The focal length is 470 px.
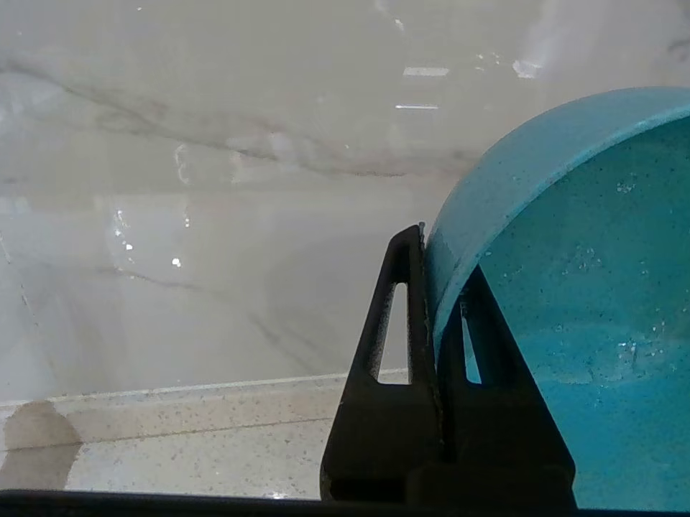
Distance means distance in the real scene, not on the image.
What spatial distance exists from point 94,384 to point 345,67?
36.3 centimetres

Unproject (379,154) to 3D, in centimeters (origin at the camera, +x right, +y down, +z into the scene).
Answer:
(3.0, -8.6, 38.7)

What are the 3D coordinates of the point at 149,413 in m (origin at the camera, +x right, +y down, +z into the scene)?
(-0.185, 0.148, 0.454)

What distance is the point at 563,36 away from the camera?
367 mm

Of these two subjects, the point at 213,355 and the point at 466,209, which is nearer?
the point at 466,209

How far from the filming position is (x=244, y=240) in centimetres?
40.6

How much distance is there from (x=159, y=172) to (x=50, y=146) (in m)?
0.076

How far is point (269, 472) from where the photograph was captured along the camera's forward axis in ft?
1.395

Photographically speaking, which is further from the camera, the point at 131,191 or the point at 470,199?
the point at 131,191

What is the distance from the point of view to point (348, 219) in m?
0.408

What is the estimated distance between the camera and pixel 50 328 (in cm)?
42.0

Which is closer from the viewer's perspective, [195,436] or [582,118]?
[582,118]

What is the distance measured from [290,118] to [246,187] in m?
0.066

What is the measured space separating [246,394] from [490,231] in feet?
1.384

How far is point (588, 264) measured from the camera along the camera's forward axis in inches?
5.81

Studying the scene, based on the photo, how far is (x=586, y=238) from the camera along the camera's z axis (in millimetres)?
144

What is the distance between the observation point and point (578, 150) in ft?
0.269
